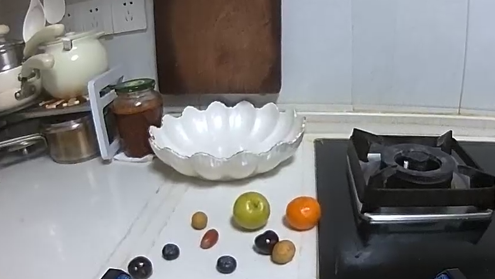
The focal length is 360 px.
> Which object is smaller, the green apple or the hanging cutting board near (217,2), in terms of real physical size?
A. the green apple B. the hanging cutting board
A.
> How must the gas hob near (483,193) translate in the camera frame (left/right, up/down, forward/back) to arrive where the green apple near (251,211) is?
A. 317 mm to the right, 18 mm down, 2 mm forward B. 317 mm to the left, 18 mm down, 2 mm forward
B.
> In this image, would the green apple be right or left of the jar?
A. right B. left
A.
